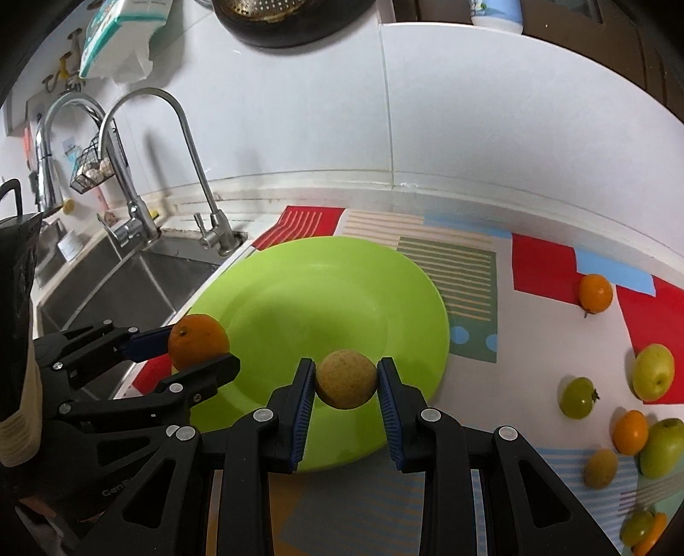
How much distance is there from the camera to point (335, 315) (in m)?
0.215

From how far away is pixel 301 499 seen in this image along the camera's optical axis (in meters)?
0.119

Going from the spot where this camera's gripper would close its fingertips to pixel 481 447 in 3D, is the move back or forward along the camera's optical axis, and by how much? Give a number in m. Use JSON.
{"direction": "back", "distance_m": 0.068}

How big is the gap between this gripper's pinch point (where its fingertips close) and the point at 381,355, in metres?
0.058

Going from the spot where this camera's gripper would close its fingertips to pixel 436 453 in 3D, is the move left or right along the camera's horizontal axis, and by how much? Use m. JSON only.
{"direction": "right", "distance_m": 0.023}

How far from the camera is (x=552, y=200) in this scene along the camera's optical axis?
22.4cm

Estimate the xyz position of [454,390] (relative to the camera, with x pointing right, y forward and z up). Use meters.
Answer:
(0.074, 0.159, -0.065)

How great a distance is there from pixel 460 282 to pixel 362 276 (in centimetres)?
9.3

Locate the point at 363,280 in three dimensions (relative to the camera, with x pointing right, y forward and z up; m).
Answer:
(0.016, 0.234, 0.012)

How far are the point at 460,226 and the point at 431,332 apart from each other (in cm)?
16.1

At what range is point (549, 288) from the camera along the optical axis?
0.207 metres

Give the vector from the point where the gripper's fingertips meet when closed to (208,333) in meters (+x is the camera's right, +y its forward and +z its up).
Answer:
(-0.082, 0.010, 0.013)

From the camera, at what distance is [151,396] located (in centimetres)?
8.9

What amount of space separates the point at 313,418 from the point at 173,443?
0.105 meters

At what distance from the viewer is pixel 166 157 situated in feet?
1.313

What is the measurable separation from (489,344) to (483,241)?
132 millimetres

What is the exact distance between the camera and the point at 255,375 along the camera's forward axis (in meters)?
0.182

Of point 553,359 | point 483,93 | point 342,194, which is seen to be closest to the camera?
point 553,359

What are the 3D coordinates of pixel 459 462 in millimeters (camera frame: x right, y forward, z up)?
(29, 52, -43)

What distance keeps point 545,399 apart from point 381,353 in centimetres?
13.1

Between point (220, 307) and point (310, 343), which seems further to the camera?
point (220, 307)

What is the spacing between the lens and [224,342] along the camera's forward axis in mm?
146

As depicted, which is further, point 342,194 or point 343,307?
point 342,194

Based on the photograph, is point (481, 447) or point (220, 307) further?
point (220, 307)

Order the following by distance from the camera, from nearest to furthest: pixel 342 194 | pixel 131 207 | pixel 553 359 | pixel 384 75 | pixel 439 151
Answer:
1. pixel 553 359
2. pixel 384 75
3. pixel 439 151
4. pixel 342 194
5. pixel 131 207

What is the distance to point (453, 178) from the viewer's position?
26.9 centimetres

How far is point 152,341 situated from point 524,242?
354 millimetres
